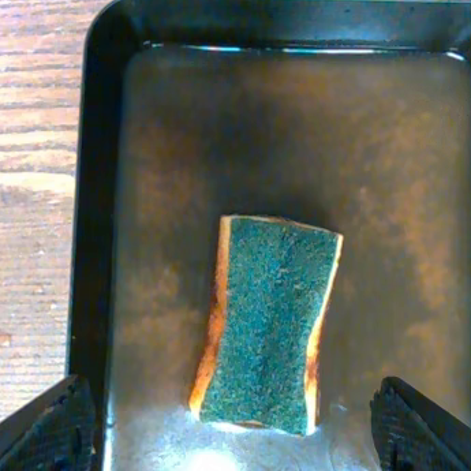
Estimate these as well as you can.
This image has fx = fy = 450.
Prompt: teleop check: sideways distance from claw to the dark rectangular tray at (470, 29)?
Response: Maybe 10.4 cm to the right.

Prompt: In the approach direction, what's the distance between the fingertips and the dark rectangular tray at (470, 29)?
Response: About 14.4 cm.

